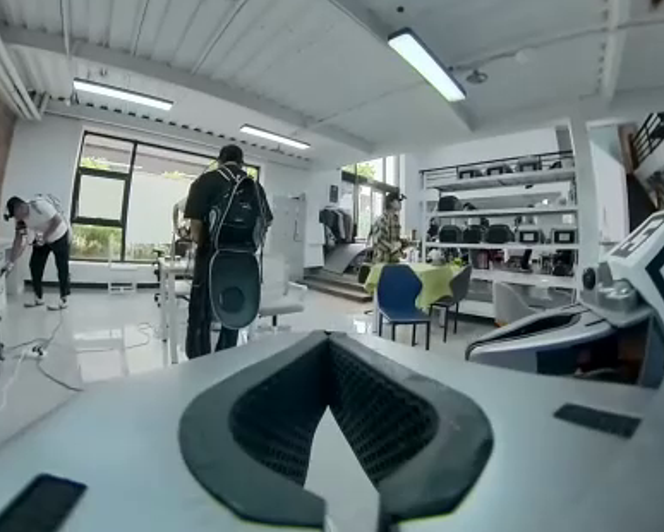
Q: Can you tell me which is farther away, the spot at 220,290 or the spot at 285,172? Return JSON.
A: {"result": "spot at 285,172"}
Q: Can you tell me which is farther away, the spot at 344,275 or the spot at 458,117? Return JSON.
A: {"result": "spot at 344,275"}
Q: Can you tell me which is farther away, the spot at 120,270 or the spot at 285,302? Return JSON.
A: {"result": "spot at 120,270"}
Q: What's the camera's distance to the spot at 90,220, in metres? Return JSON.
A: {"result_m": 3.29}
